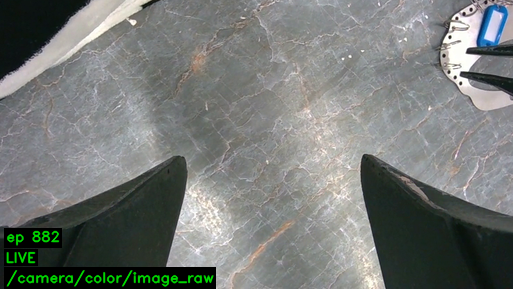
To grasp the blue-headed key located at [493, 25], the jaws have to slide right.
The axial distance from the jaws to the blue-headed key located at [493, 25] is 18.5 cm.
